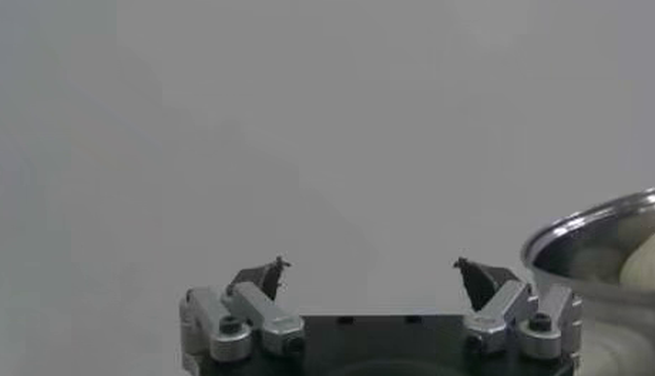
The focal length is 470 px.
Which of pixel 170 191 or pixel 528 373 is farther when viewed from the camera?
pixel 170 191

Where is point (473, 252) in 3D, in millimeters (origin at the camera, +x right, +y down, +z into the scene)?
(193, 85, 616)

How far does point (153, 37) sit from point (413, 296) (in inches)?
18.58

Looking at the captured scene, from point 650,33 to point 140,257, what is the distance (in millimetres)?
732

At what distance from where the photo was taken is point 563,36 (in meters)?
0.597

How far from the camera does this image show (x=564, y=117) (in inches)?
23.86

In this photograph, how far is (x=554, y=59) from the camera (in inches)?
23.63

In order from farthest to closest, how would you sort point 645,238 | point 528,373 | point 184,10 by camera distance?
1. point 184,10
2. point 645,238
3. point 528,373

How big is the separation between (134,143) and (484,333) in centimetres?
54.5

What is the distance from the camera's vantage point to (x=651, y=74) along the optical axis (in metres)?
0.601

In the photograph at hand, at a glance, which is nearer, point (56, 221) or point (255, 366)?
point (255, 366)

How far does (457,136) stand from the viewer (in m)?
0.606

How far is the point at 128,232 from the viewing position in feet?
1.988

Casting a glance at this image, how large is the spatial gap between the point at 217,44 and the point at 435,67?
282 millimetres

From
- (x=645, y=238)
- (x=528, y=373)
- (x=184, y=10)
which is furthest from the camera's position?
(x=184, y=10)

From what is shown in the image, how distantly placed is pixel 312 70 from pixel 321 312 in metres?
0.312

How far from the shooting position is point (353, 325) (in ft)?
0.566

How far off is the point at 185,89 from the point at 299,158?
169 millimetres

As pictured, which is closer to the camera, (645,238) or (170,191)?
(645,238)

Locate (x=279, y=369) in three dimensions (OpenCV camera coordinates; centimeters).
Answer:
(-1.4, 5.5, 14.6)

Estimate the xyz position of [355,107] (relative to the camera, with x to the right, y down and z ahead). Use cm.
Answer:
(3.6, -10.4, 60.2)

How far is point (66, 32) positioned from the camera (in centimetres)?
58.7

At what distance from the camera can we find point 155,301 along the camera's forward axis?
0.612 meters
